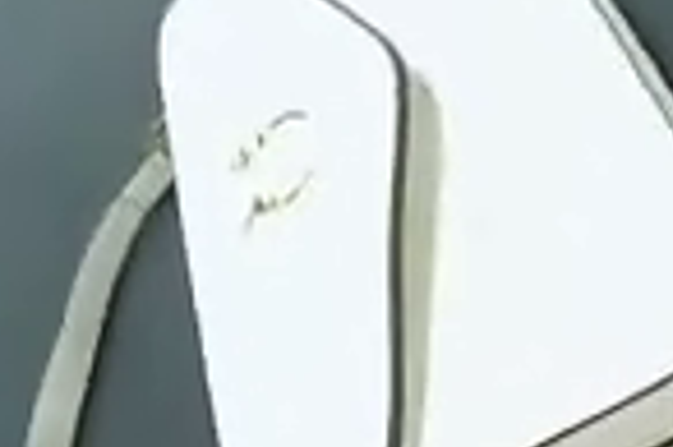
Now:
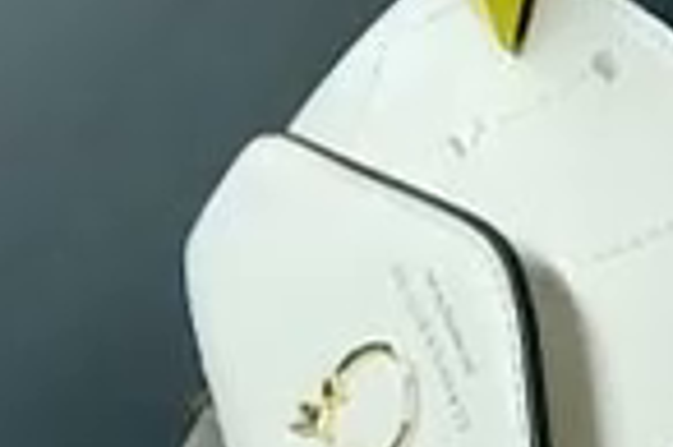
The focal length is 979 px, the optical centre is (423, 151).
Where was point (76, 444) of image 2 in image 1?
[17, 177]
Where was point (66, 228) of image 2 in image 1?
out of view
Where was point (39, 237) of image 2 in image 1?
[2, 2]
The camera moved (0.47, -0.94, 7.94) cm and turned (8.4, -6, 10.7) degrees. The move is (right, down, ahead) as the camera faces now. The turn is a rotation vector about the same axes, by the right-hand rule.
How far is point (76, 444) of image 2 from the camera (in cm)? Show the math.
Same point in image 1: (17, 177)
Lens distortion: too large to triangulate
Estimated depth ≈ 35.9 cm
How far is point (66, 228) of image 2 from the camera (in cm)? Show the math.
Same point in image 1: out of view, so can't triangulate
Estimated depth ≈ 45.8 cm
